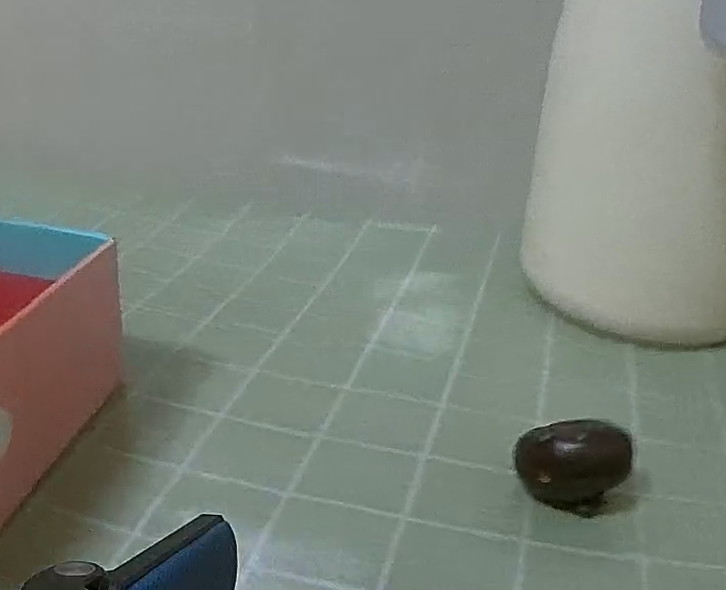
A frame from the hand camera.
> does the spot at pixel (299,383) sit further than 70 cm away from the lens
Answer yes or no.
No
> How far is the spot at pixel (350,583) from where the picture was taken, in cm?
About 19.9 cm
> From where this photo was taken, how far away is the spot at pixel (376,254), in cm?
About 41.4 cm
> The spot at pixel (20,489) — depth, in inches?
About 8.4 in
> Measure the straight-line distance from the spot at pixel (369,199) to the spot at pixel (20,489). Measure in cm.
About 33.0 cm
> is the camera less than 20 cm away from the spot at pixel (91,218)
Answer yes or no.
No
